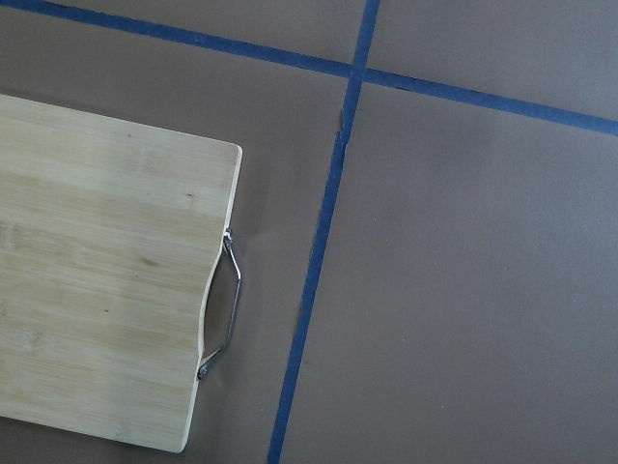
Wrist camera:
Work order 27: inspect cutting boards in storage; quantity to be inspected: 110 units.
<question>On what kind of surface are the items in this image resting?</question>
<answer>A dark, greyish-brown flat surface with blue lines</answer>
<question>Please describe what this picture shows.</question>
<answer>The picture shows a light wooden board with a metal handle, partly out of view at the left, lying on a dark greyish-brown surface marked with crossing blue lines.</answer>
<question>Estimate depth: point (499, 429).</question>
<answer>Somewhere near 36.0 centimetres.</answer>
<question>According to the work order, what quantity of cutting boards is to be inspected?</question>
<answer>110 units</answer>
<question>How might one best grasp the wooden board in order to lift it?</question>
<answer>By the handle on its edge</answer>
